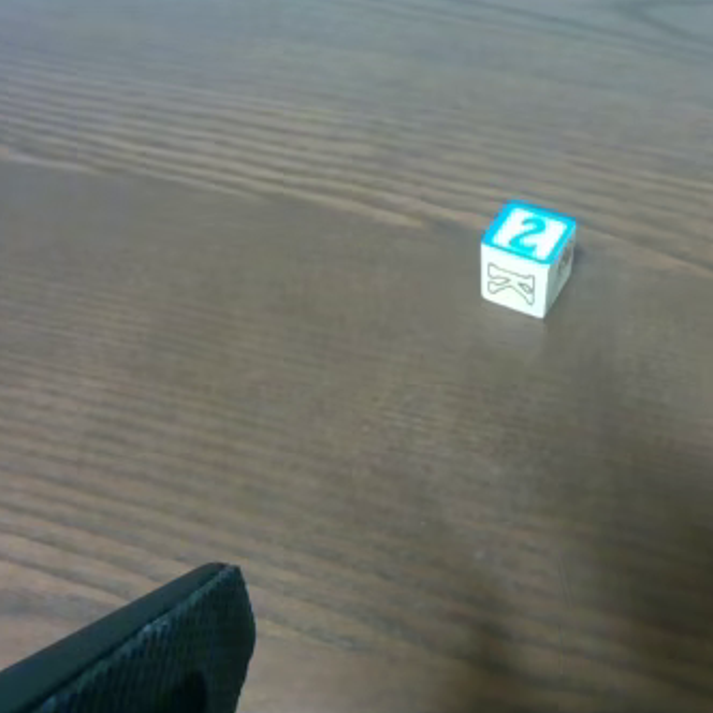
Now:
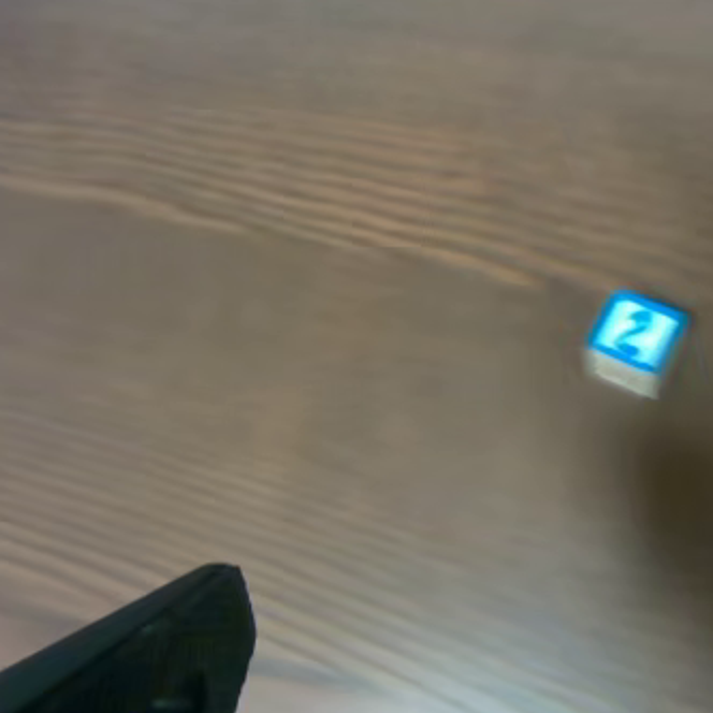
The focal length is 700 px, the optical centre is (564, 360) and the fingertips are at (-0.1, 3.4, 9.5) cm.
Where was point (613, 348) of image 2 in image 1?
[508, 246]
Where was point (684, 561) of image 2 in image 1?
[580, 464]
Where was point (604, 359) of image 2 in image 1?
[495, 258]
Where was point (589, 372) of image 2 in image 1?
[479, 295]
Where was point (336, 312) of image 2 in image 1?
[193, 242]
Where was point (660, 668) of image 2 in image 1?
[560, 573]
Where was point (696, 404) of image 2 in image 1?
[590, 320]
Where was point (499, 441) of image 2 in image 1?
[372, 354]
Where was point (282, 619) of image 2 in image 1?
[68, 545]
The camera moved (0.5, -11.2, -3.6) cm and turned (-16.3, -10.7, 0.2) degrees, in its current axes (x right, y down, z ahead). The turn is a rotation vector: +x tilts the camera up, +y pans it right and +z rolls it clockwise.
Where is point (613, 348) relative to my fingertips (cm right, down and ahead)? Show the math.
Match in image 1: (508, 246)
Lens distortion: small
Without the rotation = (508, 246) rotated by (16.3, 10.7, -0.2) degrees = (640, 24)
Shift in y = 24 - 348 = -324 px
Pixels from centre = 24 - 360 = -336 px
Depth = (focal length · move down - pixels from centre · move ahead) / shift = (700 · (-11.2) - (-336) · (-3.6)) / (-324) = (-7840 - 1209.6) / (-324) = -9049.6 / (-324) = 27.9 cm
Right of the camera = (x - centre x) · depth / focal length = (613 - 564) · 27.9 / 700 = 2.0 cm
Down from the camera = (y - centre y) · depth / focal length = (348 - 360) · 27.9 / 700 = -0.5 cm
Offset = (right, down, depth) - fingertips = (2.0, -0.5, 27.9) - (-0.1, 3.4, 9.5) = (2.1, -3.9, 18.4) cm
Between the fingers? no
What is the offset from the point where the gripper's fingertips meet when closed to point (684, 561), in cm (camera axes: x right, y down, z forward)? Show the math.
Match in image 1: (580, 464)
Lens distortion: small
Without the rotation = (580, 464) rotated by (16.3, 10.7, -0.2) degrees = (714, 263)
Shift in y = 263 - 561 = -298 px
Pixels from centre = 263 - 360 = -97 px
Depth = (focal length · move down - pixels from centre · move ahead) / shift = (700 · (-11.2) - (-97) · (-3.6)) / (-298) = (-7840 - 349.2) / (-298) = -8189.2 / (-298) = 27.5 cm
Right of the camera = (x - centre x) · depth / focal length = (684 - 564) · 27.5 / 700 = 4.7 cm
Down from the camera = (y - centre y) · depth / focal length = (561 - 360) · 27.5 / 700 = 7.9 cm
Offset = (right, down, depth) - fingertips = (4.7, 7.9, 27.5) - (-0.1, 3.4, 9.5) = (4.8, 4.5, 18.0) cm
Between the fingers? no
